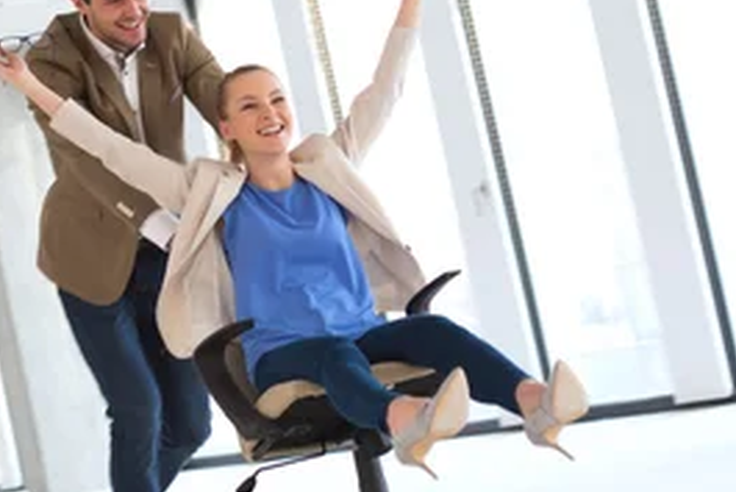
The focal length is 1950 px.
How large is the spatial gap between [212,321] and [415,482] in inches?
135

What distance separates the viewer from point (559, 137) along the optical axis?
8866 mm

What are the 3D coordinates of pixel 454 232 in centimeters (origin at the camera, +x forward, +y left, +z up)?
(991, -44, 7)

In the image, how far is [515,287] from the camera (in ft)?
30.1

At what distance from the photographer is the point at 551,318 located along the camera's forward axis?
361 inches

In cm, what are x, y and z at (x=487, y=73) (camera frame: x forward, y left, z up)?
(920, -56, 81)

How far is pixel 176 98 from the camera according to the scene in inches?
176

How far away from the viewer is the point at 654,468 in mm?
5914

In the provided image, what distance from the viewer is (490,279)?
9282 mm

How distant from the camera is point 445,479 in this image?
7.14m

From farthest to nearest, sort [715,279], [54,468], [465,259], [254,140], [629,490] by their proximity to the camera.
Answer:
1. [54,468]
2. [465,259]
3. [715,279]
4. [629,490]
5. [254,140]

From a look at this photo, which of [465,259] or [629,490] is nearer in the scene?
[629,490]

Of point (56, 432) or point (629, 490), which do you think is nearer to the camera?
point (629, 490)

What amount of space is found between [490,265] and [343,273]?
17.5 feet

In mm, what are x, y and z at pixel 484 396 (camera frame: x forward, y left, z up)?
(3745, -223, -286)

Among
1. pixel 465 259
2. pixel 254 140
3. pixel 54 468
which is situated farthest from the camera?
pixel 54 468

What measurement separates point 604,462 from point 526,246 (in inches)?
111

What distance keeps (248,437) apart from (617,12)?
185 inches

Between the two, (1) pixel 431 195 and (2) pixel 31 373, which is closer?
(1) pixel 431 195

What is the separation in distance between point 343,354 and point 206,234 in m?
0.43

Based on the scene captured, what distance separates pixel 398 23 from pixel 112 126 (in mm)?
698

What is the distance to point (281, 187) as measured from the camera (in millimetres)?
4022

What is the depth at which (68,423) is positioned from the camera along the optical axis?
11.8 m
